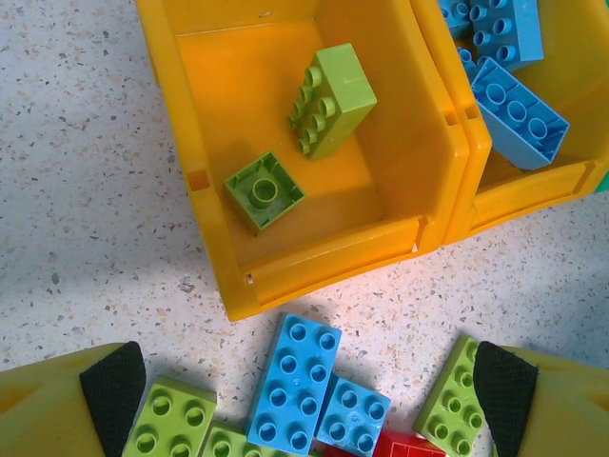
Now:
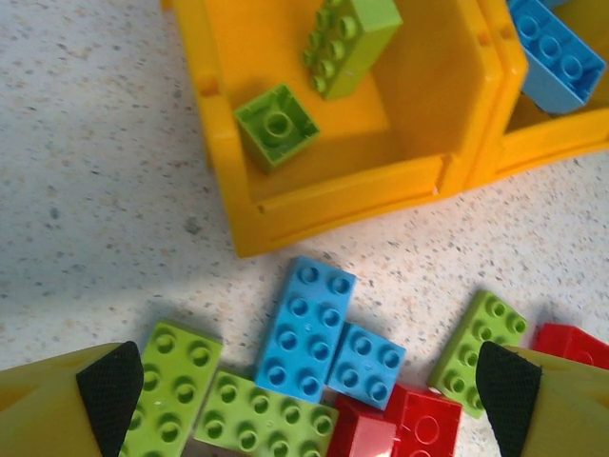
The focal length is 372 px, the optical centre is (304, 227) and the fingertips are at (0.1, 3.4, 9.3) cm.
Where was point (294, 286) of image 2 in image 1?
[283, 342]
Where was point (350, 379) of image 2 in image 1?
[337, 431]
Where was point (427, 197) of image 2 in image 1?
[407, 254]
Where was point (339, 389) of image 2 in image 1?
[327, 441]
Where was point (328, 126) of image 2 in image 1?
[314, 185]
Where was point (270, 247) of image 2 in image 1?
[259, 309]
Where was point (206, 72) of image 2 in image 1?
[195, 167]
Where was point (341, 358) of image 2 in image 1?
[328, 411]
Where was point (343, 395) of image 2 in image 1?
[330, 446]
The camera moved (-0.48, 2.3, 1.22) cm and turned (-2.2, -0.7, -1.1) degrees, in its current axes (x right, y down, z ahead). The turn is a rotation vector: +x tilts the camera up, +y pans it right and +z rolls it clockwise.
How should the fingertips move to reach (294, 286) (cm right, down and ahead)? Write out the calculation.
In image 1: (283, 342)
Lens distortion: small
Without the rotation = (283, 342) rotated by (2.2, 0.7, 1.1) degrees = (286, 326)
Parallax in y = 326 - 286 = 40 px
Pixels from centre = 326 - 227 = 99 px
Depth = (focal length * move down - pixels from centre * move ahead) / parallax = (372 * 2.3 - 99 * 1.22) / 40 = (855.6 - 120.78) / 40 = 734.82 / 40 = 18.4 cm
Right of the camera = (x - centre x) * depth / focal length = (294 - 304) * 18.4 / 372 = -0.5 cm
Down from the camera = (y - centre y) * depth / focal length = (286 - 227) * 18.4 / 372 = 2.9 cm
From the fingertips = (right, down, depth) - fingertips = (-0.5, 2.9, 18.4) - (0.1, 3.4, 9.3) = (-0.6, -0.5, 9.1) cm
Between the fingers? no
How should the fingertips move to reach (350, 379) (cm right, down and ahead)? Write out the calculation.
In image 1: (337, 431)
Lens distortion: small
Without the rotation = (337, 431) rotated by (2.2, 0.7, 1.1) degrees = (337, 414)
Parallax in y = 414 - 379 = 35 px
Pixels from centre = 414 - 227 = 187 px
Depth = (focal length * move down - pixels from centre * move ahead) / parallax = (372 * 2.3 - 187 * 1.22) / 35 = (855.6 - 228.14) / 35 = 627.46 / 35 = 17.9 cm
Right of the camera = (x - centre x) * depth / focal length = (350 - 304) * 17.9 / 372 = 2.2 cm
Down from the camera = (y - centre y) * depth / focal length = (379 - 227) * 17.9 / 372 = 7.3 cm
From the fingertips = (right, down, depth) - fingertips = (2.2, 7.3, 17.9) - (0.1, 3.4, 9.3) = (2.1, 3.9, 8.6) cm
Between the fingers? no
